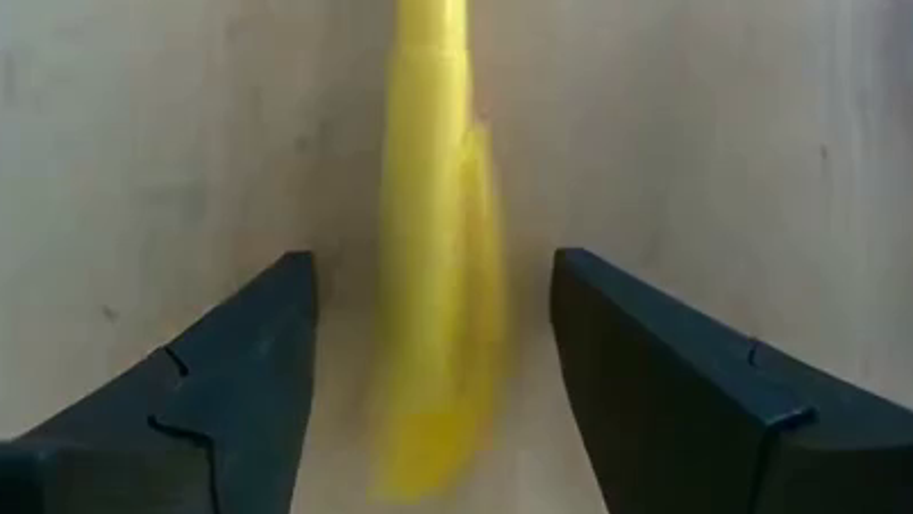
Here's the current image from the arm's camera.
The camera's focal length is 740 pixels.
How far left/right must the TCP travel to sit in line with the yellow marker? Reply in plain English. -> 2mm to the left, roughly.
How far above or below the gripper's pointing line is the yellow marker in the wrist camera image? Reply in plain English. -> Estimate: 4mm up.
